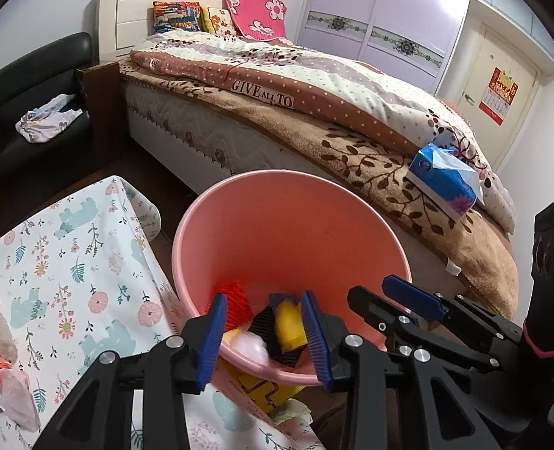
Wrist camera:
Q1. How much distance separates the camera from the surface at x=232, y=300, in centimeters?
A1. ~32.0 cm

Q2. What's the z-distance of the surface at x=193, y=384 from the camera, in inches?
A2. ~2.3 in

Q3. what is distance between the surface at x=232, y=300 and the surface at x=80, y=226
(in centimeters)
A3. ~23.0 cm

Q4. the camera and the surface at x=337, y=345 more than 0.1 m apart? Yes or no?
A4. No

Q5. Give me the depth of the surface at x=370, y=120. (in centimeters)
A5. ~40.9 cm

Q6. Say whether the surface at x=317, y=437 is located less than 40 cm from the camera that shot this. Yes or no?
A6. Yes

